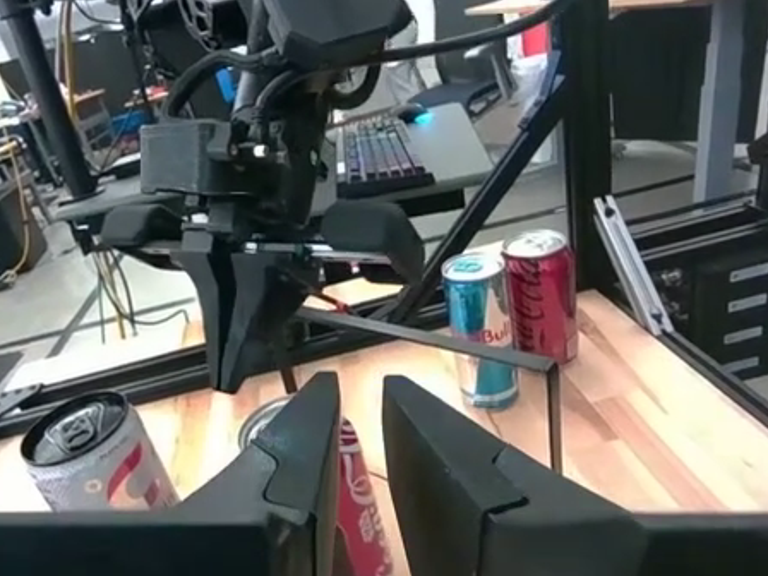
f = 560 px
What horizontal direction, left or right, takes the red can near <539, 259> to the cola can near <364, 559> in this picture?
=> left
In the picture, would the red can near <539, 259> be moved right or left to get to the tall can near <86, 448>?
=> left
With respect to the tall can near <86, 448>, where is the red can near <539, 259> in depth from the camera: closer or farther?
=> farther
